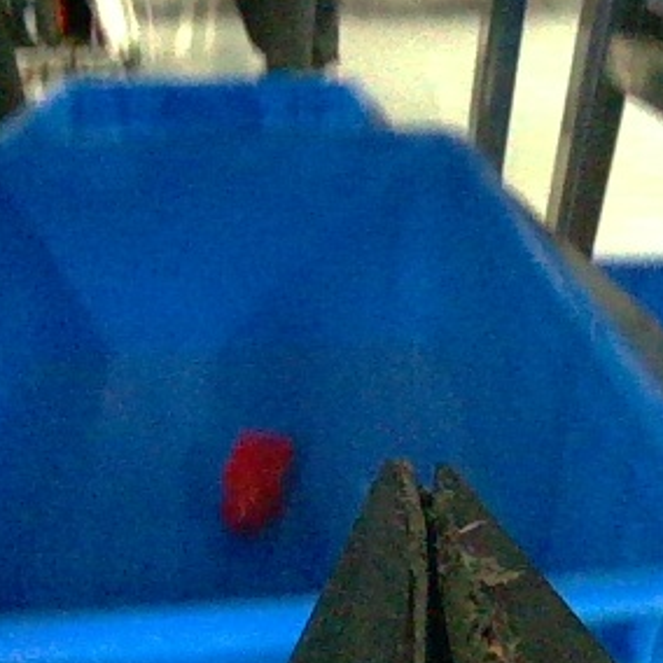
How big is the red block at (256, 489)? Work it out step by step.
Physical size ≈ 6.3 cm
Opposite edges: (254, 534), (261, 429)
Size in pixels = √((261 − 254)² + (534 − 429)²) = 105 px
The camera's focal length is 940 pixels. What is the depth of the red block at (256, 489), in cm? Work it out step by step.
Depth = focal length × physical size / size in pixels = 940 × 6.3 / 105 = 56.4 cm
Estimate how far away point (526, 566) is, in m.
0.080
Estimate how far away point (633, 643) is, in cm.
25.3
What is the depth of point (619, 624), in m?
0.251
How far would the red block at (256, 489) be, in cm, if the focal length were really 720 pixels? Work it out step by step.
Depth = focal length × physical size / size in pixels = 720 × 6.3 / 105 = 43.2 cm
